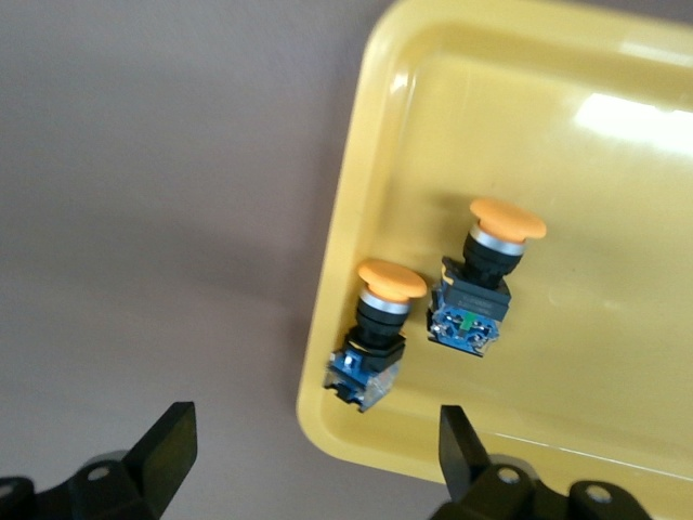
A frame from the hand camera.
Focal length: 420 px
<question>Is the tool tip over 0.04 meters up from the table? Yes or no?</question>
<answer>Yes.</answer>
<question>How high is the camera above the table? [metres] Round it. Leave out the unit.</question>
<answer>0.23</answer>
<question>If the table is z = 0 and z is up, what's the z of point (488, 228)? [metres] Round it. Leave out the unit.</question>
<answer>0.02</answer>
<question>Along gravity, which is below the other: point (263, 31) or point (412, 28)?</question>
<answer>point (263, 31)</answer>
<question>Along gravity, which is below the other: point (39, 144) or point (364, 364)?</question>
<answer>point (39, 144)</answer>
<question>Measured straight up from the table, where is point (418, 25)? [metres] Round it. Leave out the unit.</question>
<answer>0.03</answer>
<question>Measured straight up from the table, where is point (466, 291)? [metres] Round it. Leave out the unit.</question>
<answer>0.03</answer>
